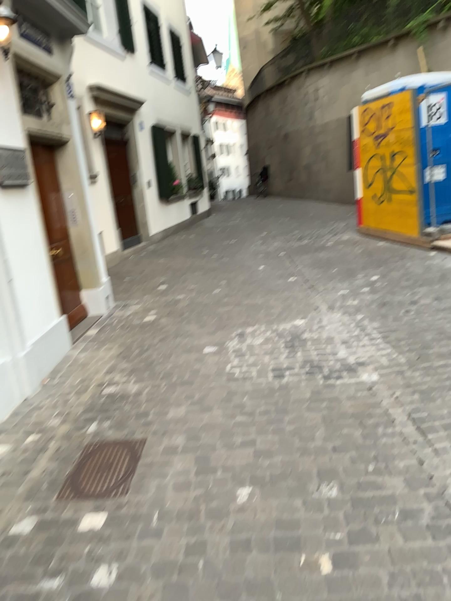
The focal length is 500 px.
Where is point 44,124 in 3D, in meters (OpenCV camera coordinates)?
(-1.69, -1.62, 4.66)

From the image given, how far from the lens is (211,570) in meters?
1.90

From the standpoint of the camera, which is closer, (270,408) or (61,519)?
(61,519)

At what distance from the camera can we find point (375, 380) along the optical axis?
11.0 ft

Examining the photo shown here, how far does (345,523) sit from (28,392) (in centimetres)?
250

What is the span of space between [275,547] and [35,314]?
2720 mm

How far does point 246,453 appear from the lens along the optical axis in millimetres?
2654

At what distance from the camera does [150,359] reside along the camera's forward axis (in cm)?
410

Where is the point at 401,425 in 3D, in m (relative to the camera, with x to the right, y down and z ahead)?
(0.98, 0.70, 2.79)

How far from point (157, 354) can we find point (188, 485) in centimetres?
185

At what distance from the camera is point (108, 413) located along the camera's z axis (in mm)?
3252

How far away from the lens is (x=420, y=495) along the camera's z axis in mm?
2217

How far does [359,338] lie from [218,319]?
4.70 feet

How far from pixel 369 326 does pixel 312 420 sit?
1.75 m

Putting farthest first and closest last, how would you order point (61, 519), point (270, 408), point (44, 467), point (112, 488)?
point (270, 408), point (44, 467), point (112, 488), point (61, 519)

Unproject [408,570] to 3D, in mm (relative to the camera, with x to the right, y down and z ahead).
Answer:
(663, 989, 1822)

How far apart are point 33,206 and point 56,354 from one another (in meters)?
1.23

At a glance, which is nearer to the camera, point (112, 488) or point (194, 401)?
point (112, 488)

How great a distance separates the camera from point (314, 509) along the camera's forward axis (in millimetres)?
2178

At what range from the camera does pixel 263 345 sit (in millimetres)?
4207

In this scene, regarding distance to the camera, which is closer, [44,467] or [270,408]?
[44,467]

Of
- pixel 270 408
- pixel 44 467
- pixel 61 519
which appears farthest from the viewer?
pixel 270 408

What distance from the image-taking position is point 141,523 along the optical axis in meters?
2.20
